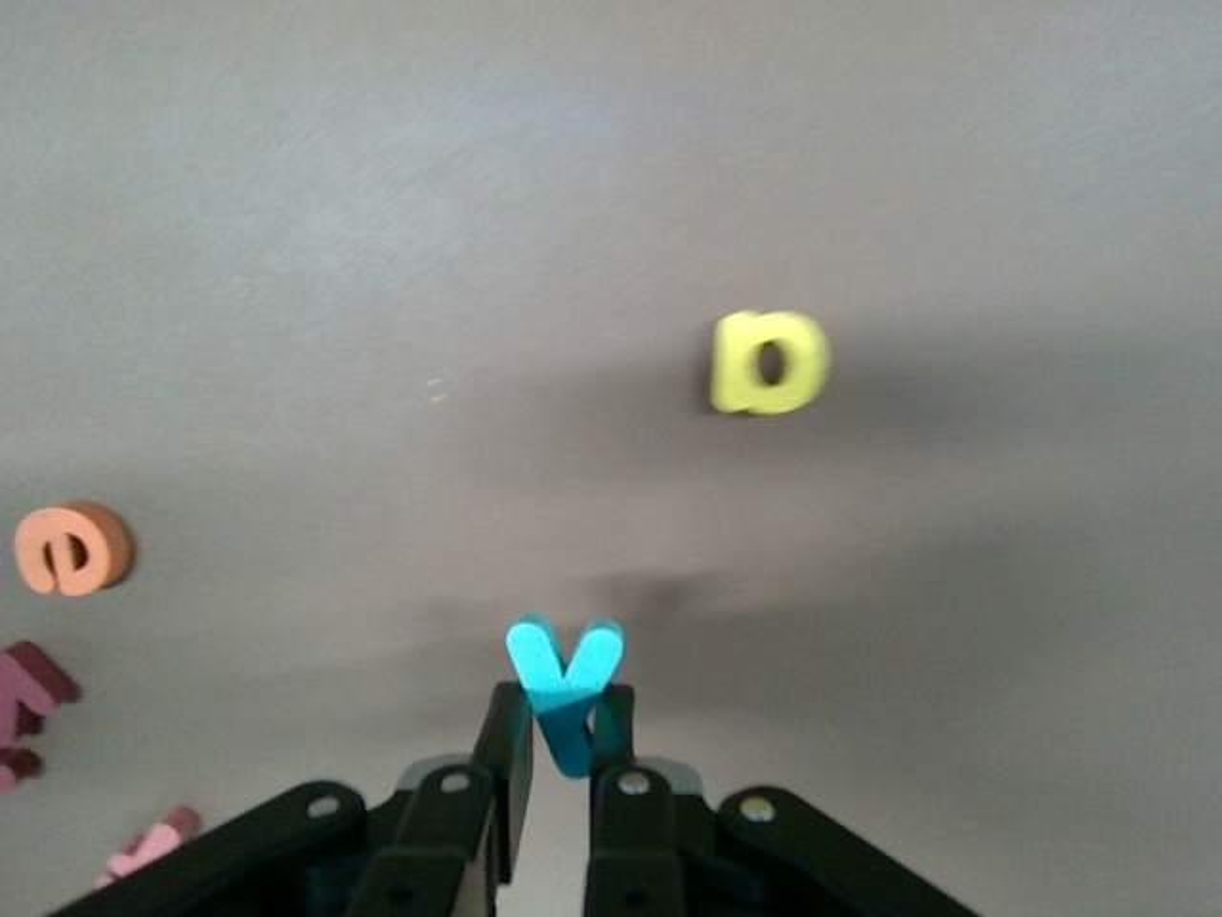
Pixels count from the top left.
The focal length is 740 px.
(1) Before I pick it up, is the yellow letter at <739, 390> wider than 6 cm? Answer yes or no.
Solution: No
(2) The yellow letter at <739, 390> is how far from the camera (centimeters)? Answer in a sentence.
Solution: The picture puts the yellow letter at <739, 390> at a depth of 18.2 cm.
